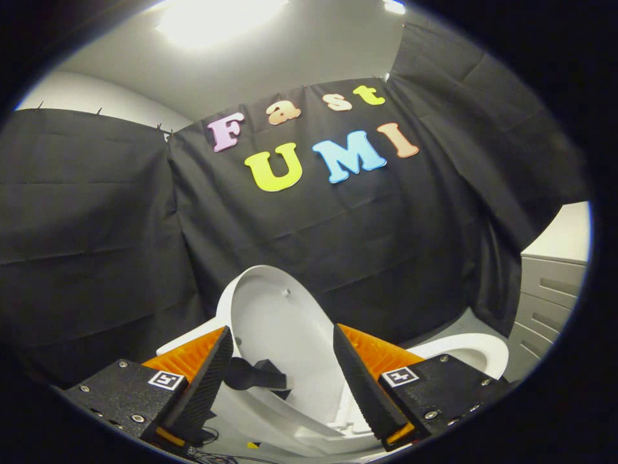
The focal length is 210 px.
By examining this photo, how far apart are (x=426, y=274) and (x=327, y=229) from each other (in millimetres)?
617

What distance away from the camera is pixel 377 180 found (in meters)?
1.10

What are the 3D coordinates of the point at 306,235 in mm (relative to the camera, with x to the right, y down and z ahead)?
(-14, 20, 1057)

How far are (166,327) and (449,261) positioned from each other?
1.51 meters

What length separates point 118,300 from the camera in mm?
551

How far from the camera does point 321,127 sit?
1168 millimetres

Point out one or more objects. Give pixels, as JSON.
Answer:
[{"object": "seat", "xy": [472, 354]}, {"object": "grey cabinet", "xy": [550, 296]}, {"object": "lid", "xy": [279, 322]}]

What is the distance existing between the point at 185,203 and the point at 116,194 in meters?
0.43

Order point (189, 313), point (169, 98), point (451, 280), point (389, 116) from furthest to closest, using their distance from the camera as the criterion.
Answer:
1. point (169, 98)
2. point (389, 116)
3. point (451, 280)
4. point (189, 313)

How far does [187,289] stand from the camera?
2.906 ft

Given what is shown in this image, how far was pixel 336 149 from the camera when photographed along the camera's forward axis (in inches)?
44.84

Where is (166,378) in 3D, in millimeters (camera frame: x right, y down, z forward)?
(-63, 77, 56)

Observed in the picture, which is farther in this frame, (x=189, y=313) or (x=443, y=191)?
(x=443, y=191)

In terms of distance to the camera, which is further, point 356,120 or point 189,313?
point 356,120

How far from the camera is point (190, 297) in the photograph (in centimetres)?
88.5

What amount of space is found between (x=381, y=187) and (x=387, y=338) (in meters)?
0.95

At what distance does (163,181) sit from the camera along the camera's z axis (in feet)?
3.38

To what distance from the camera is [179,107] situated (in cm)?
169.3
